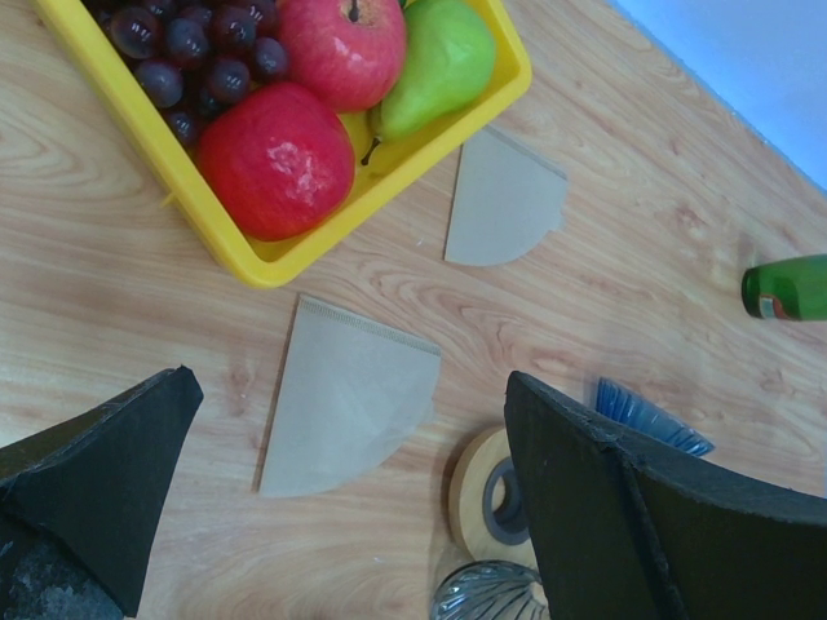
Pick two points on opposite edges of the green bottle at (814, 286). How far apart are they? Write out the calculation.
Physical span ≈ 6.5 cm
Edges: (814, 256), (814, 320)
Span in pixels = 320 − 256 = 64 px
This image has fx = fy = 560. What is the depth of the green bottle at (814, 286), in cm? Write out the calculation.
Distance = focal length × physical span / span in pixels = 560 × 6.5 / 64 = 56.9 cm
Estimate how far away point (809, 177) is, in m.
0.725
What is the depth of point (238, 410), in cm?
31.4
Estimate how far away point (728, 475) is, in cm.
8.3
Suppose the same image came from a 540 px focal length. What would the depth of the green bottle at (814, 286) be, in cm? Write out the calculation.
Distance = focal length × physical span / span in pixels = 540 × 6.5 / 64 = 54.8 cm
